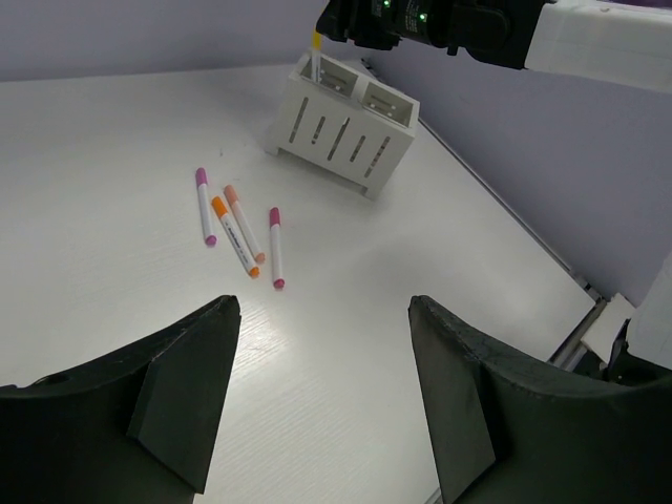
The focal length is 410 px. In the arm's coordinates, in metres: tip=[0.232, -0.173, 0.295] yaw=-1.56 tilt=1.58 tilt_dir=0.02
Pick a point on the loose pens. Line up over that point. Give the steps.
Loose pens: pixel (276, 252)
Spot straight below the gripper: (218, 470)
Offset right in the image ~ 0.026 m
Offset up in the image ~ 0.249 m
Image right, in the arm's axes = (cos(yaw), sin(yaw)) = (cos(-1.56), sin(-1.56)) = (0.011, -1.000)
Image up, in the arm's axes = (-sin(yaw), cos(yaw)) = (1.000, 0.011)
Move = offset right * image right + offset up * image up = 0.026 * (0.011, -1.000) + 0.249 * (1.000, 0.011) = (0.249, -0.023) m
Target = tip + move = (0.232, -0.173) + (0.249, -0.023) = (0.481, -0.196) m
Length of the move = sqrt(0.249**2 + (-0.023)**2) = 0.250 m
Lined up before the move (within 0.02 m)? 0.250 >= 0.02, so no
